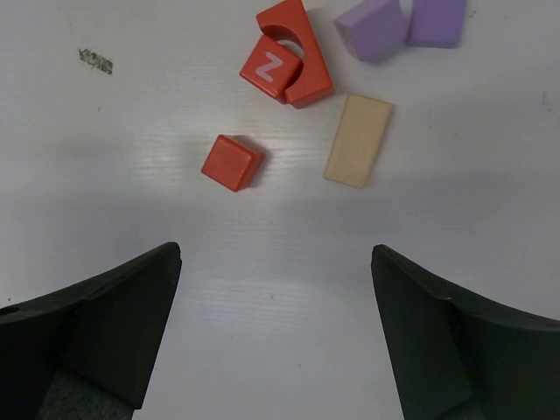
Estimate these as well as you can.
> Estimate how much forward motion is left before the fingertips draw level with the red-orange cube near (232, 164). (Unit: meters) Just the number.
0.089
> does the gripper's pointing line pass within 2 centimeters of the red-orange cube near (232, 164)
no
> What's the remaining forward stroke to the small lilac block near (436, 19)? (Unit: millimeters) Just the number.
143
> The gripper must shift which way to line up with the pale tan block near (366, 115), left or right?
right
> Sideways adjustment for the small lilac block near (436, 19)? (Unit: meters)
right: 0.096
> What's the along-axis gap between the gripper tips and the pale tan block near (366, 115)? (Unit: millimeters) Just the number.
110
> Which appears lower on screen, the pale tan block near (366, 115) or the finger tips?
the finger tips
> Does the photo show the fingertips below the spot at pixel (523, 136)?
yes
